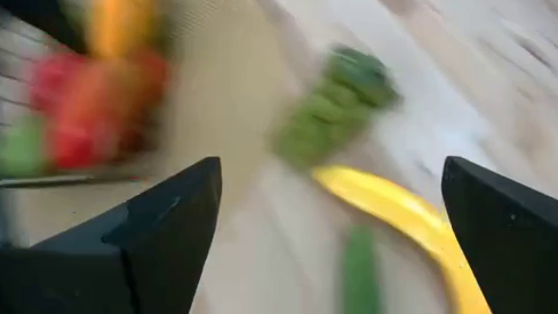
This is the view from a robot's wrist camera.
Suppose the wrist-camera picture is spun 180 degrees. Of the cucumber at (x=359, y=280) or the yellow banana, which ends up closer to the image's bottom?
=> the yellow banana
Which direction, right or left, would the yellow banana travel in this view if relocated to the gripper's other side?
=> left
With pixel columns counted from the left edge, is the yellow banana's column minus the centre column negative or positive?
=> positive
